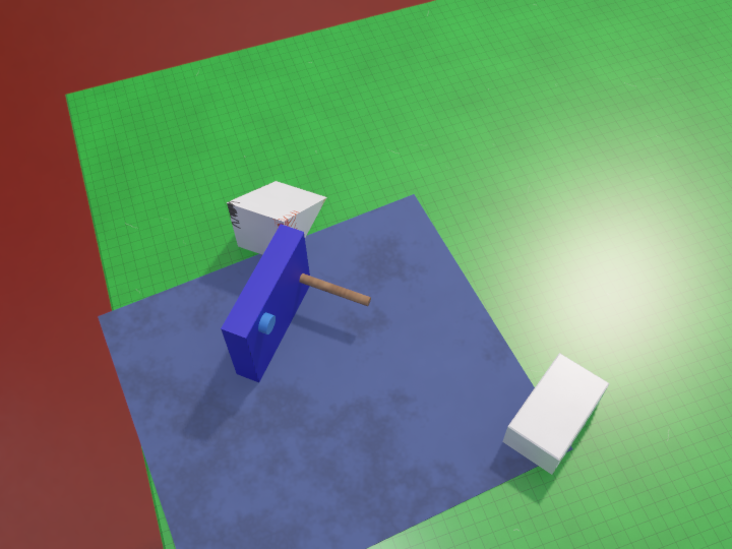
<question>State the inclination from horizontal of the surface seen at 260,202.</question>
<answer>40 degrees</answer>
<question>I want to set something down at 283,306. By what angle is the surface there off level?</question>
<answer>90 degrees</answer>
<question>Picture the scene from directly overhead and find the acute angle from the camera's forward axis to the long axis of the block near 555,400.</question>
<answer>39 degrees</answer>
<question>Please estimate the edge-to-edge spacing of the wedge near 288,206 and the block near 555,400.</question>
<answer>237mm</answer>
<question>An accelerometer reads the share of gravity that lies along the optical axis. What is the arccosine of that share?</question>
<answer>32 degrees</answer>
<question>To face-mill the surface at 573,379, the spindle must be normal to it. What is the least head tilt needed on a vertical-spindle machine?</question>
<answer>0 degrees</answer>
